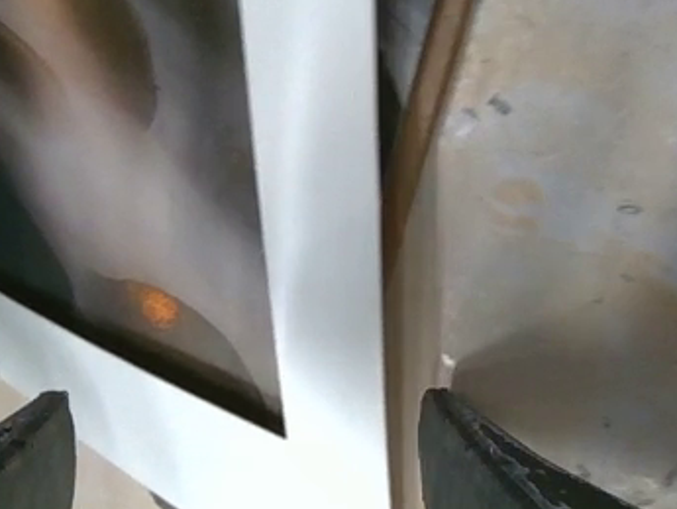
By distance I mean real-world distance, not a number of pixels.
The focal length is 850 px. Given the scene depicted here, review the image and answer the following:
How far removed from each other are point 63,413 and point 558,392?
0.078 m

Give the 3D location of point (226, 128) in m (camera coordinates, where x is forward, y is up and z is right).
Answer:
(0.152, 0.022, -0.020)

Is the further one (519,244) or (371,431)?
(371,431)

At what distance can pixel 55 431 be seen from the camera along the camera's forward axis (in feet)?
0.412

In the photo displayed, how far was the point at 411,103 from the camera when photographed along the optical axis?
12.6 cm

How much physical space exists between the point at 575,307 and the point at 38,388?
7.27 inches

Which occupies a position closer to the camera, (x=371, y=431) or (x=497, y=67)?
(x=497, y=67)

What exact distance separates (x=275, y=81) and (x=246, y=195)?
0.025 meters

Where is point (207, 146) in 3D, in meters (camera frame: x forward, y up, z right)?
(0.157, 0.020, -0.025)

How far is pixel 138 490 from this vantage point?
0.247m

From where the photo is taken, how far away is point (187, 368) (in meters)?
0.196

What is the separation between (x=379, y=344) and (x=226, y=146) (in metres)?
0.045

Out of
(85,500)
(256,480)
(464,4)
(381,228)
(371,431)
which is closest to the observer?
(464,4)

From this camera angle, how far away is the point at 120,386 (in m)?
0.219

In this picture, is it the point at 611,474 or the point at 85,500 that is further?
the point at 85,500

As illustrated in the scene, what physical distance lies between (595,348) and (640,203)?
0.080ft

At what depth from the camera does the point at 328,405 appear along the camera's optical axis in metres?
0.168

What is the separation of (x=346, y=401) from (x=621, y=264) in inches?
2.54

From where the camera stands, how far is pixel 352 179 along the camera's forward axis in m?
0.138

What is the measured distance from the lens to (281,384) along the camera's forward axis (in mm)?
175

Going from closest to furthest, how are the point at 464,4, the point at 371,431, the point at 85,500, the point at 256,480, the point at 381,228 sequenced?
the point at 464,4
the point at 381,228
the point at 371,431
the point at 256,480
the point at 85,500

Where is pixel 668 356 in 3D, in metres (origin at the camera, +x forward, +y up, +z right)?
(0.119, -0.014, 0.045)

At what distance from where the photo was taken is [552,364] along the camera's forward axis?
0.434 ft
